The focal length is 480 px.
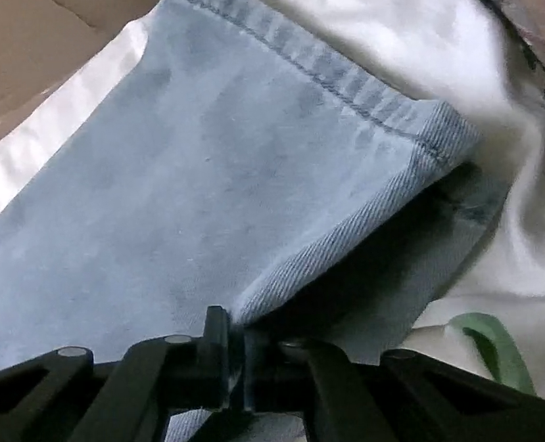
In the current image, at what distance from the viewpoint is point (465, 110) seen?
0.517 feet

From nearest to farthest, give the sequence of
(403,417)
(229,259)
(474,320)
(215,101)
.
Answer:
(403,417), (474,320), (229,259), (215,101)

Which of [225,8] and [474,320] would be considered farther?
[225,8]

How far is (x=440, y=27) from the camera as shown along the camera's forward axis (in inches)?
6.68

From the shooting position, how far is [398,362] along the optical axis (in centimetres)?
8.6

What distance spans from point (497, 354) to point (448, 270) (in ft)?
0.106

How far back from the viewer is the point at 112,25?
1.056 ft

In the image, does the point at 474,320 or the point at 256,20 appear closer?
the point at 474,320

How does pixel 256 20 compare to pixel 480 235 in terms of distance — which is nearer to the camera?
pixel 480 235

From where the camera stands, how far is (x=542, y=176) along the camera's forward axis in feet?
0.446

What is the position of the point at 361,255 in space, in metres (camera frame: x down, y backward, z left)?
(0.011, -0.152, -0.028)

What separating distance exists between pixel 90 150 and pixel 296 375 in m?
0.210

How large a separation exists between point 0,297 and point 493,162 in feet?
0.877

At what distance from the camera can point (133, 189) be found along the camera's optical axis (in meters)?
0.229

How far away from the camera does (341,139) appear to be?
176 millimetres

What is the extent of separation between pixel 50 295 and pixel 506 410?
0.227 m

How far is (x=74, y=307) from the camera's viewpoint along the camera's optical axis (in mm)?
220

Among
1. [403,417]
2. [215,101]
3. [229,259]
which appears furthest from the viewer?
[215,101]

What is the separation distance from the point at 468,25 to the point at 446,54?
0.59 inches

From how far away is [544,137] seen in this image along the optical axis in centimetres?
13.7

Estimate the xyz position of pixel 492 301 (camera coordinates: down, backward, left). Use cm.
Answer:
(2.5, -13.6, -6.8)

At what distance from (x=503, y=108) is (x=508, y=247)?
0.153 ft

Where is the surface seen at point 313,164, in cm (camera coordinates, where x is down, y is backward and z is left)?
(-2.1, -18.2, -1.6)
